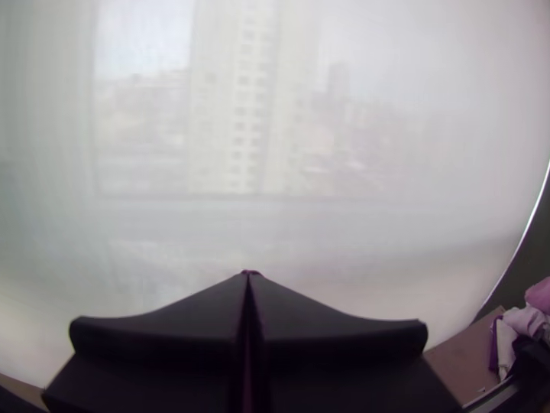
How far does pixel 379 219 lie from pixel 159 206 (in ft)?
0.94

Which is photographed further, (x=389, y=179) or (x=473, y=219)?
(x=473, y=219)

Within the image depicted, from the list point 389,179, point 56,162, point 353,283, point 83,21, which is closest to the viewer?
point 83,21

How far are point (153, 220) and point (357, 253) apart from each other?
0.28 m

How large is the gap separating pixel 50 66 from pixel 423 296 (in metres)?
0.71

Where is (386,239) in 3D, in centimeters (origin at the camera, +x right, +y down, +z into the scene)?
(17.0, 4.9, 37.1)

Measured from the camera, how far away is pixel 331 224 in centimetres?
33.3

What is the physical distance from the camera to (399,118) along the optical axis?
288 millimetres

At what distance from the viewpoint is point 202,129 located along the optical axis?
242mm

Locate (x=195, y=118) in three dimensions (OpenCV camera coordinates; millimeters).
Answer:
(-74, -85, 235)

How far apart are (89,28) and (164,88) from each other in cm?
10.6

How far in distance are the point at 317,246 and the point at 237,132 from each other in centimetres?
18.1

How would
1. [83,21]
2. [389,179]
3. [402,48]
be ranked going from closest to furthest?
[83,21]
[402,48]
[389,179]

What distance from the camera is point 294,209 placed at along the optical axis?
1.014 feet

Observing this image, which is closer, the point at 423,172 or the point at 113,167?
the point at 113,167

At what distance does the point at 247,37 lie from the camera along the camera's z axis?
0.21 m

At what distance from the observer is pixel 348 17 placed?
0.721 feet

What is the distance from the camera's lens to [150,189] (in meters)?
0.26

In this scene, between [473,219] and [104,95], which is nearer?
[104,95]

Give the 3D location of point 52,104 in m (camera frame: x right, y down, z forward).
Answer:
(-0.221, -0.107, 0.180)

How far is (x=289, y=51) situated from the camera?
0.741ft

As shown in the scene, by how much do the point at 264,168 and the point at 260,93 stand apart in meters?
0.08

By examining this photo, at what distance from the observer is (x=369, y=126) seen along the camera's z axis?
28.3cm
